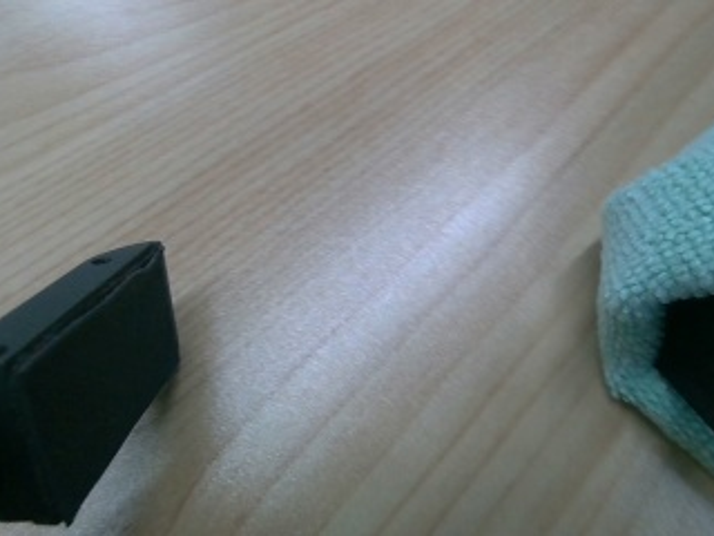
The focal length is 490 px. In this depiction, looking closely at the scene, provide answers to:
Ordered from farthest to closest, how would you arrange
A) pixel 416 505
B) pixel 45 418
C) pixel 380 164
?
1. pixel 380 164
2. pixel 416 505
3. pixel 45 418

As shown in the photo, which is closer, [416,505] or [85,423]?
[85,423]

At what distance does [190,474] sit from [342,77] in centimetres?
9.7

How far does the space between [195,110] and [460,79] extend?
0.222ft

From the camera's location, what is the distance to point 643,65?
0.126 meters

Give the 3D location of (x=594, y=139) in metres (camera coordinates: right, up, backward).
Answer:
(0.059, 0.032, -0.117)

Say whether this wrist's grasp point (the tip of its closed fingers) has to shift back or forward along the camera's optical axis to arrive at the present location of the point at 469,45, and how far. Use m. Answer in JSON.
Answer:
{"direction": "forward", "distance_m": 0.018}

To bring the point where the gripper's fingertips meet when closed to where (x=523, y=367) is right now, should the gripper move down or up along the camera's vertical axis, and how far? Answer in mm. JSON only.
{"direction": "down", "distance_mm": 18}

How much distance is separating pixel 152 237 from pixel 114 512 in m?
0.054

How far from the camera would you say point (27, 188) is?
113 millimetres

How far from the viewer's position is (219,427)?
9.2cm

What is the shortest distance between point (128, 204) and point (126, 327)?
0.155ft

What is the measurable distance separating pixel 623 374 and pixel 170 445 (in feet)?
0.278

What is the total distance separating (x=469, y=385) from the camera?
3.71 inches

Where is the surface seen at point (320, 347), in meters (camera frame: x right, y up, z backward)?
(-0.007, -0.016, -0.098)

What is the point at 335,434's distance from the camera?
9.1 cm

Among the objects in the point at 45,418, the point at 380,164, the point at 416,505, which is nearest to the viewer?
the point at 45,418

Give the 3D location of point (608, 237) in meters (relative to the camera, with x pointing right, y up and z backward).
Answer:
(0.046, 0.006, -0.087)

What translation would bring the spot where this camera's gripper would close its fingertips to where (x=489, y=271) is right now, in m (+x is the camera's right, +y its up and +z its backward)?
(0.013, 0.001, 0.007)

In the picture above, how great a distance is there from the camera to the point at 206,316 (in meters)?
0.101

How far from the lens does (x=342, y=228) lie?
0.108 m

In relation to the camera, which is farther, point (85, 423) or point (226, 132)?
point (226, 132)

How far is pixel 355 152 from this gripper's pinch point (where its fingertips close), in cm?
3.4

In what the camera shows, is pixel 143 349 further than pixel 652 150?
No

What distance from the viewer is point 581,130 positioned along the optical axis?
0.387 feet

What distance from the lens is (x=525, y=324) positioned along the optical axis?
9.9cm

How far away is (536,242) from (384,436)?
0.053 m
